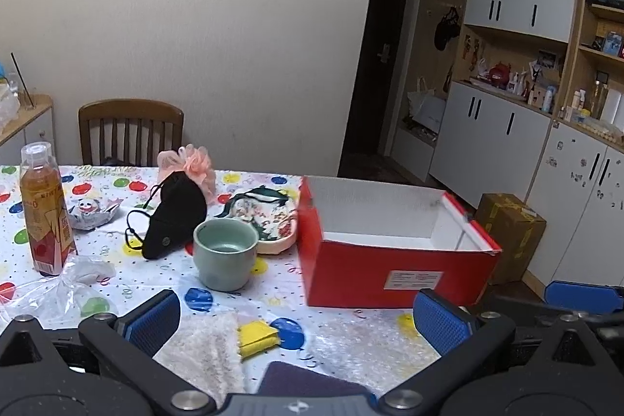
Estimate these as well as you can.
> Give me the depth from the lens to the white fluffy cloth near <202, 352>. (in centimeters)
Maybe 37.7 centimeters.
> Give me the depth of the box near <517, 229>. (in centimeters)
Maybe 169.7 centimeters.
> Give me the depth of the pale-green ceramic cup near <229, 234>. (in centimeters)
Maybe 52.1 centimeters.
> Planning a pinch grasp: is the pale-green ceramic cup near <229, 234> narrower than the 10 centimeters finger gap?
Yes.
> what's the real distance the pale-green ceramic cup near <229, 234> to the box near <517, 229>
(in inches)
About 68.7 inches.
